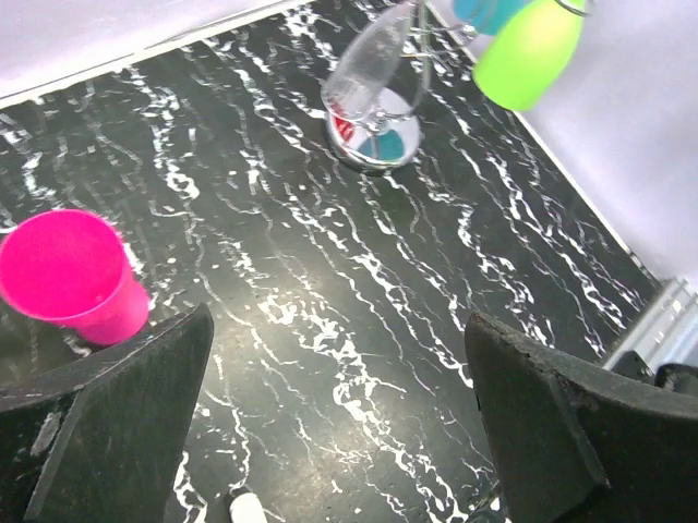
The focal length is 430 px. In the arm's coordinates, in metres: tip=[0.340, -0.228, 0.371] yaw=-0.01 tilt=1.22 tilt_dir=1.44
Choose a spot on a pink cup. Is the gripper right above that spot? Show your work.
Pink cup: at (67, 277)
Where the gripper would land: (240, 381)
Error right in the image ≈ -0.168 m
Error up in the image ≈ 0.081 m
Image right, in the arm's axes = (cos(yaw), sin(yaw)) = (cos(-0.01), sin(-0.01)) = (1.000, -0.010)
Image up, in the arm's axes = (-sin(yaw), cos(yaw)) = (0.010, 1.000)
Move = error right * image right + error up * image up = -0.168 * (1.000, -0.010) + 0.081 * (0.010, 1.000) = (-0.167, 0.083) m
Target = tip + move = (0.340, -0.228) + (-0.167, 0.083) = (0.173, -0.145) m
Length of the move = sqrt((-0.167)^2 + 0.083^2) = 0.186 m
Lined up (within 0.02 m)? 0.186 >= 0.02, so no
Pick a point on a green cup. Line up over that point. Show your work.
Green cup: at (531, 49)
Where the gripper would land: (240, 381)
Error right in the image ≈ 0.229 m
Error up in the image ≈ 0.301 m
Image right, in the arm's axes = (cos(yaw), sin(yaw)) = (cos(-0.01), sin(-0.01)) = (1.000, -0.010)
Image up, in the arm's axes = (-sin(yaw), cos(yaw)) = (0.010, 1.000)
Move = error right * image right + error up * image up = 0.229 * (1.000, -0.010) + 0.301 * (0.010, 1.000) = (0.232, 0.299) m
Target = tip + move = (0.340, -0.228) + (0.232, 0.299) = (0.572, 0.071) m
Length of the move = sqrt(0.232^2 + 0.299^2) = 0.378 m
Lined up to begin with (within 0.02 m)? 0.378 >= 0.02, so no
